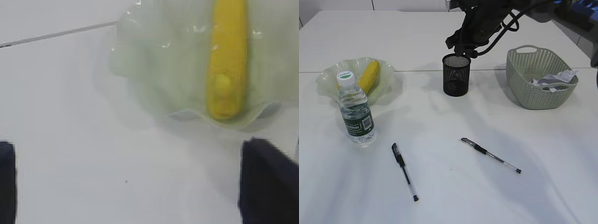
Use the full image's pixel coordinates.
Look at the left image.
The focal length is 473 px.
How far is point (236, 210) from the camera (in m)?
0.41
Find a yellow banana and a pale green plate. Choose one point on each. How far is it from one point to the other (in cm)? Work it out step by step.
Yellow banana: at (229, 50), depth ≈ 47.7 cm
Pale green plate: at (148, 56), depth ≈ 52.3 cm
Difference in the image plane ≈ 7.9 cm
Depth difference = 52.3 − 47.7 = 4.6 cm
Straight-line distance = √(difference in the image plane² + depth difference²) = √(7.9² + 4.6²) = 9.1 cm
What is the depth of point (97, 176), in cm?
45.5
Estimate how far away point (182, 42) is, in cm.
54.9
